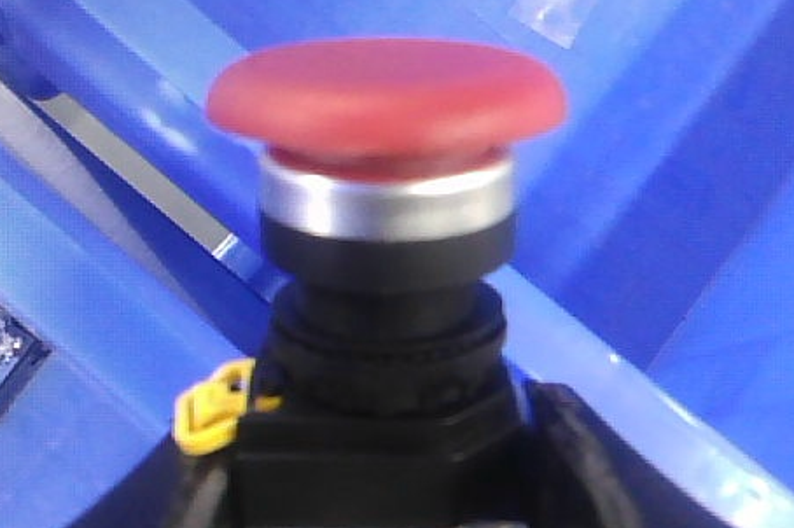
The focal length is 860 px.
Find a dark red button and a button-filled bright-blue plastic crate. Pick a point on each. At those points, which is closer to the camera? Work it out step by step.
Dark red button: at (347, 107), depth: about 8.6 cm
Button-filled bright-blue plastic crate: at (726, 224), depth: about 36.2 cm
Compare the depths: 8.6 < 36.2
Closer to the camera: dark red button
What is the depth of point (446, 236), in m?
0.09
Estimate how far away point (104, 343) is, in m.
0.16
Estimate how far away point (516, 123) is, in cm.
9.2
